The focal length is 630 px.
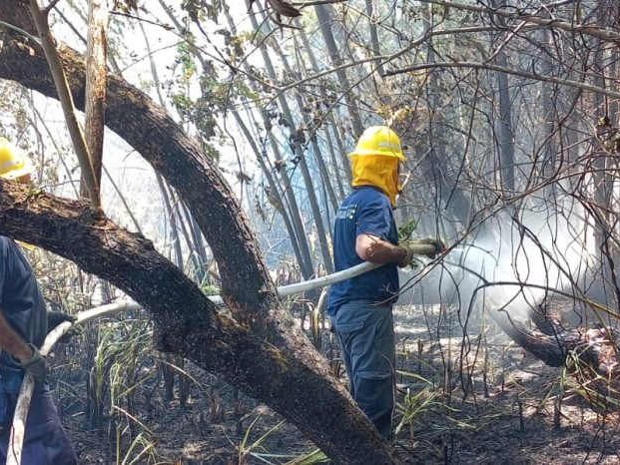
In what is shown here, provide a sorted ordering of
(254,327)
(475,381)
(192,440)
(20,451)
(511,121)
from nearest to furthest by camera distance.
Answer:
(20,451), (254,327), (192,440), (475,381), (511,121)

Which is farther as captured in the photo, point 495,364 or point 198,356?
point 495,364

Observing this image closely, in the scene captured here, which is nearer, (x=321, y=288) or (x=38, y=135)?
(x=38, y=135)

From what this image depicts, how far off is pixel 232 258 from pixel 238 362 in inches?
35.3

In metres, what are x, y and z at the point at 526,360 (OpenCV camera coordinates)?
(1.80, 1.07, 5.29)

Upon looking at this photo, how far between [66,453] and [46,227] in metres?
1.28

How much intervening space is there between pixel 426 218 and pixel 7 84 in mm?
7245

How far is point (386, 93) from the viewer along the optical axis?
5771 mm

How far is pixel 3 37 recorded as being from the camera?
332 centimetres

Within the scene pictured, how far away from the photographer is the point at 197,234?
632 cm

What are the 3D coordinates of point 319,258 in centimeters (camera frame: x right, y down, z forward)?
(16, 42, 1016)

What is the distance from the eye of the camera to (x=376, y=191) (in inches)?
139

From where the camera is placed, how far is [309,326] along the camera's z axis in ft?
22.6

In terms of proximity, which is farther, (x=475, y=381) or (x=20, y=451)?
(x=475, y=381)

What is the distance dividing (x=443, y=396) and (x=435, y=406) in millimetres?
93

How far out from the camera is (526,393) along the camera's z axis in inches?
172

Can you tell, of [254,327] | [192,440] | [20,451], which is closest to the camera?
[20,451]

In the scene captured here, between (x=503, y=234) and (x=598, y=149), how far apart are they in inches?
167

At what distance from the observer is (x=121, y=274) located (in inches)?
96.2

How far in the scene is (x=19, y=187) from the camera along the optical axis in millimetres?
2398

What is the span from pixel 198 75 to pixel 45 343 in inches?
109

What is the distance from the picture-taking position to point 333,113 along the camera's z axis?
7.32 meters

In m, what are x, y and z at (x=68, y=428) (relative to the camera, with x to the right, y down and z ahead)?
(-1.74, 1.41, 4.53)
